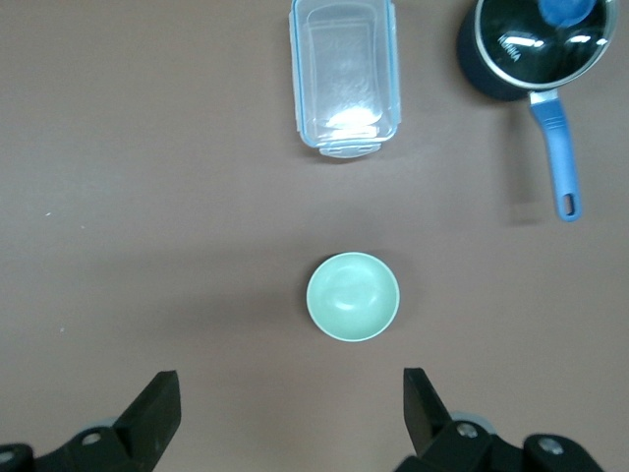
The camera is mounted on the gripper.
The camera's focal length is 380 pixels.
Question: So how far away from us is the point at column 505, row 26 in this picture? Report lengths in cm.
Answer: About 48 cm.

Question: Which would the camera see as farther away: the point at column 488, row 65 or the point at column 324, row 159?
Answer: The point at column 324, row 159.

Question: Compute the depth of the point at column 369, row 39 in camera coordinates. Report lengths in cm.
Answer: About 51 cm.

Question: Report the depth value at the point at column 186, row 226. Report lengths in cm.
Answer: About 60 cm.

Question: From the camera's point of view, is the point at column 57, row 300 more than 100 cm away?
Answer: No.

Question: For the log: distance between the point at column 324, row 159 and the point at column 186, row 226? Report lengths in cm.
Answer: About 24 cm.

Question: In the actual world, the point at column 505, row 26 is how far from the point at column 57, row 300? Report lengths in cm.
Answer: About 78 cm.

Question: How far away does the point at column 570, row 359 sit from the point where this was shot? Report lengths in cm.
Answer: About 61 cm.

